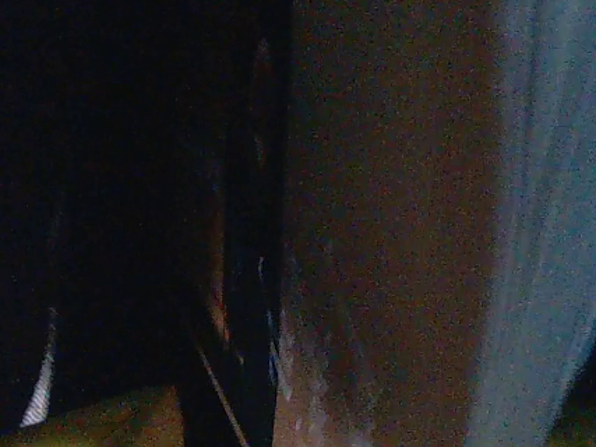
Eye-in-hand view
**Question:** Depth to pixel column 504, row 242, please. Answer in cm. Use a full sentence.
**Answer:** The camera is separated from pixel column 504, row 242 by 6.7 cm.

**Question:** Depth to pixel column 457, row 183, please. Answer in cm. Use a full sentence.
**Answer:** The camera is separated from pixel column 457, row 183 by 6.9 cm.

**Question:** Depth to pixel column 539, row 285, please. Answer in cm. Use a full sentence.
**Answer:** The camera is separated from pixel column 539, row 285 by 6.7 cm.

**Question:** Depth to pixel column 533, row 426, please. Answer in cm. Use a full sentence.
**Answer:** The camera is separated from pixel column 533, row 426 by 7.2 cm.

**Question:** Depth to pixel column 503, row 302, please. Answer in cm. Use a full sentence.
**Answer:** The camera is separated from pixel column 503, row 302 by 6.8 cm.

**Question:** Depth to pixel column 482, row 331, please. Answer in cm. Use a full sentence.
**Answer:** The camera is separated from pixel column 482, row 331 by 6.9 cm.

